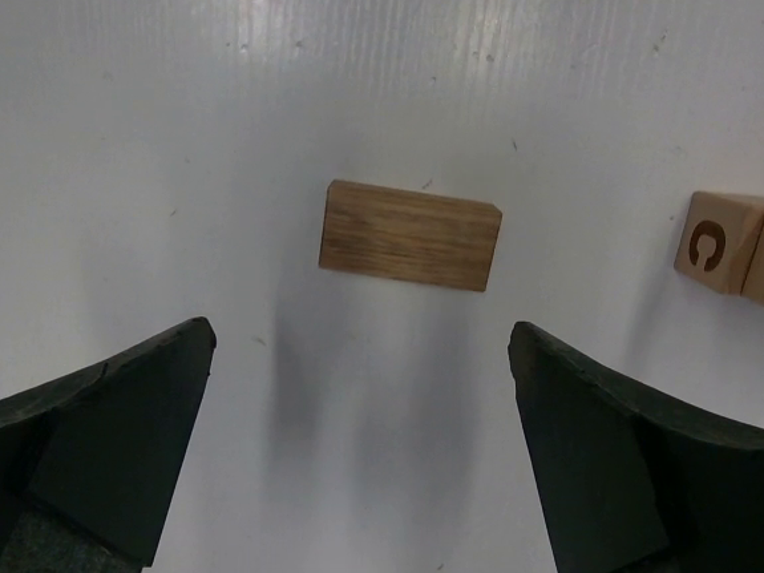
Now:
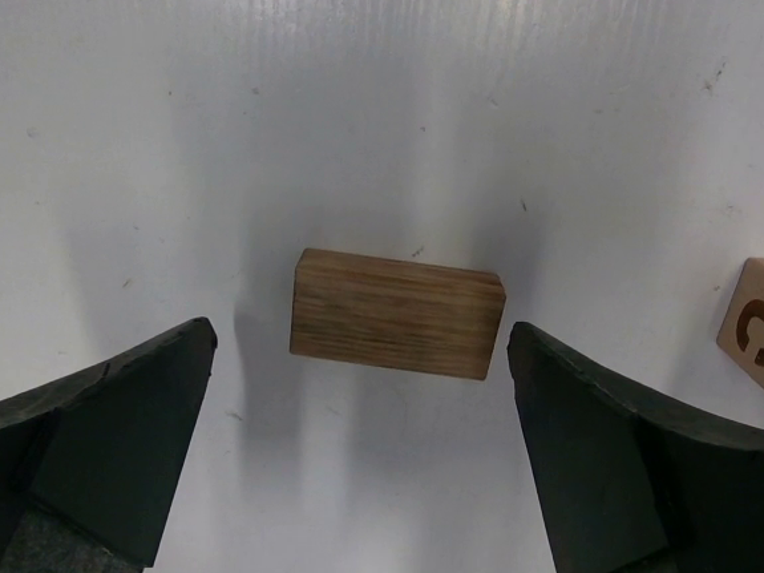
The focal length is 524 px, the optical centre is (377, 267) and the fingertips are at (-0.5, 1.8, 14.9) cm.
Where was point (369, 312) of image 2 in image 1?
[388, 227]
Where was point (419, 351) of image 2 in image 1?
[428, 264]
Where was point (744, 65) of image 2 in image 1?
[682, 31]
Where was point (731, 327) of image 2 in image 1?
[685, 249]
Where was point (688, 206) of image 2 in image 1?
[645, 147]
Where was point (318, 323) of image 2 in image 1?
[344, 238]
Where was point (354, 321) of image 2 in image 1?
[375, 235]
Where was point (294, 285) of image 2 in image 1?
[325, 203]
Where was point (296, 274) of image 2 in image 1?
[328, 193]
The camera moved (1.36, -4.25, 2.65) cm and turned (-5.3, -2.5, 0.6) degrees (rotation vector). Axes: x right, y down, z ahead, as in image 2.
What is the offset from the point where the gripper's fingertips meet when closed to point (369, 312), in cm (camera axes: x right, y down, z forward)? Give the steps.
Same point in image 1: (388, 227)
Lens distortion: small
Without the rotation = (388, 227) rotated by (5.3, 2.5, -0.6) degrees = (411, 177)
Parallax in y = 177 - 312 = -135 px
Pixels from centre = 177 - 267 = -90 px
Depth = (focal length * move down - pixels from centre * move ahead) / parallax = (524 * (-4.25) - (-90) * 2.65) / (-135) = (-2227 - (-238.5)) / (-135) = -1988.5 / (-135) = 14.7 cm
Right of the camera = (x - centre x) * depth / focal length = (369 - 377) * 14.7 / 524 = -0.2 cm
Down from the camera = (y - centre y) * depth / focal length = (312 - 267) * 14.7 / 524 = 1.3 cm
Offset = (right, down, depth) - fingertips = (-0.2, 1.3, 14.7) - (-0.5, 1.8, 14.9) = (0.3, -0.5, -0.2) cm
Would closing now pinch that exact spot? yes
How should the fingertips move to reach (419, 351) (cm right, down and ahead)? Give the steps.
Same point in image 1: (428, 264)
Lens distortion: small
Without the rotation = (428, 264) rotated by (5.3, 2.5, -0.6) degrees = (451, 215)
Parallax in y = 215 - 351 = -136 px
Pixels from centre = 215 - 267 = -52 px
Depth = (focal length * move down - pixels from centre * move ahead) / parallax = (524 * (-4.25) - (-52) * 2.65) / (-136) = (-2227 - (-137.8)) / (-136) = -2089.2 / (-136) = 15.4 cm
Right of the camera = (x - centre x) * depth / focal length = (419 - 377) * 15.4 / 524 = 1.2 cm
Down from the camera = (y - centre y) * depth / focal length = (351 - 267) * 15.4 / 524 = 2.5 cm
Offset = (right, down, depth) - fingertips = (1.2, 2.5, 15.4) - (-0.5, 1.8, 14.9) = (1.7, 0.7, 0.5) cm
Would closing now pinch that exact spot? yes
